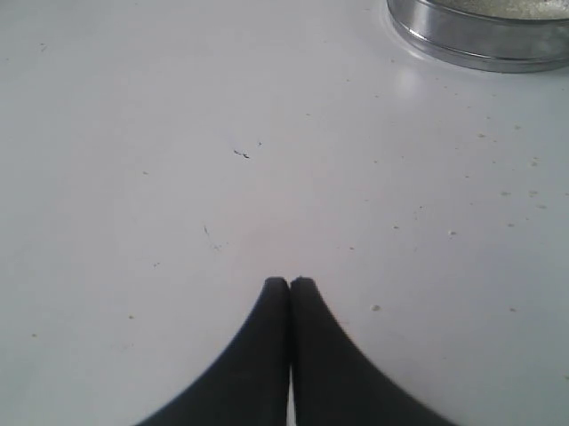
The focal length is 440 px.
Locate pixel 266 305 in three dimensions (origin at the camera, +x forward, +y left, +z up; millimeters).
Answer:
(98, 4, -25)

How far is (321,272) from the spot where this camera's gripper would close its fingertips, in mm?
134

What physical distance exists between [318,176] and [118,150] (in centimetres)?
15.1

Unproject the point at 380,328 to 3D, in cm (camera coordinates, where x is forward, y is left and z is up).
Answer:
(22.8, -5.0, -7.0)

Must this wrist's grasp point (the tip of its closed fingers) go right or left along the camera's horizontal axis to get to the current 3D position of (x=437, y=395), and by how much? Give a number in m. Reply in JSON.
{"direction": "right", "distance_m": 0.070}

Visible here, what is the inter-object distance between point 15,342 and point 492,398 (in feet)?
0.79

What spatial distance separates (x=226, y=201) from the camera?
0.952ft

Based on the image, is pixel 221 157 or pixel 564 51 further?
pixel 564 51

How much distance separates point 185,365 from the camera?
22.1 cm

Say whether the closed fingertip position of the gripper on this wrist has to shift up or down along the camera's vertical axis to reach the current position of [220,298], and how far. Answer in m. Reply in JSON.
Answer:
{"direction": "down", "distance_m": 0.027}

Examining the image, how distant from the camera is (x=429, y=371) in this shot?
21.3cm

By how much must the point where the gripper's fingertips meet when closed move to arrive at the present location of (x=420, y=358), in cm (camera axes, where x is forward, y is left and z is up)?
(9.7, -6.6, -4.9)

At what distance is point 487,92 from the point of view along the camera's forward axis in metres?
0.35

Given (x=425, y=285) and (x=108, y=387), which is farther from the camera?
(x=425, y=285)

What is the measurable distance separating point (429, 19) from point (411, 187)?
0.16 meters

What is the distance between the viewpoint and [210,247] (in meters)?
0.27

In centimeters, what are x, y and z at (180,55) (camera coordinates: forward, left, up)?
(41.0, 9.5, 12.9)

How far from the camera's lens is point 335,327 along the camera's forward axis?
0.09 meters

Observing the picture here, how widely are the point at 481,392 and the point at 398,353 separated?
0.129 feet

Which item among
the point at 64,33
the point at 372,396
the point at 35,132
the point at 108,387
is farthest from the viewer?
the point at 64,33

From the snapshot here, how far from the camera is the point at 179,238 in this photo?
0.27 m

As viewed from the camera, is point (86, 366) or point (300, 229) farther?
point (300, 229)

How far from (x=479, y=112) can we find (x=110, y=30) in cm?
35.7

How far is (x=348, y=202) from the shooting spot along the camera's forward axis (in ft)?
0.93

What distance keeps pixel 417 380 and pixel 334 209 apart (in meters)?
0.11

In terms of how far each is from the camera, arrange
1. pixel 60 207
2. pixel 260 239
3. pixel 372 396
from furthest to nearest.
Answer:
pixel 60 207
pixel 260 239
pixel 372 396

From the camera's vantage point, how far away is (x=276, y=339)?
0.278 ft
